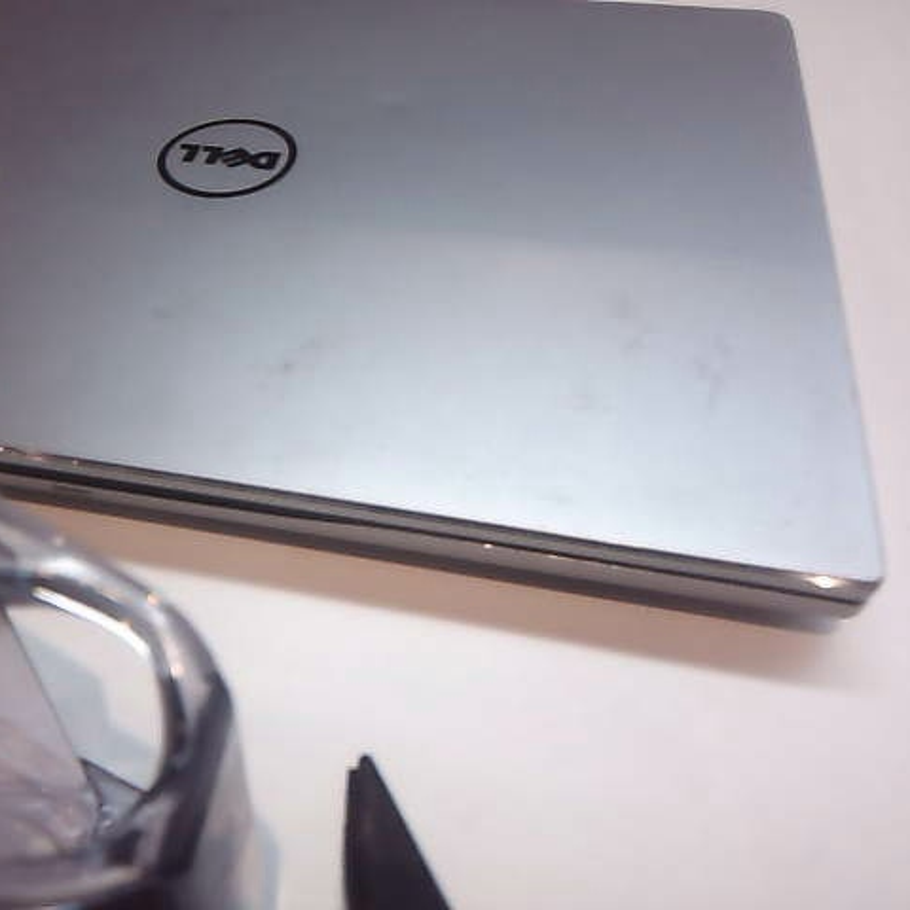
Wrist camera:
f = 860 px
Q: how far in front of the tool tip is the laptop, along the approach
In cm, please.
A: 13.9 cm
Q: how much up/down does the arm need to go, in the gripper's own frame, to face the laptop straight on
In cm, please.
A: up: 0.7 cm
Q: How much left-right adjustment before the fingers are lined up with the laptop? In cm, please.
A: right: 2.8 cm
